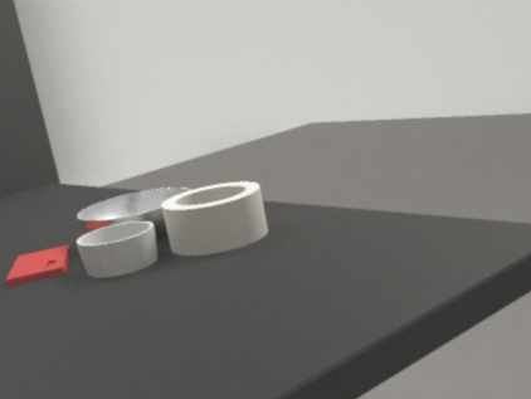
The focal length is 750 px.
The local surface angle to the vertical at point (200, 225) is 0°.
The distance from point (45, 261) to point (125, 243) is 5.2 inches.
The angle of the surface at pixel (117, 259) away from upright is 6°.
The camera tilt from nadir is 78°.
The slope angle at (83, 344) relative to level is 0°.
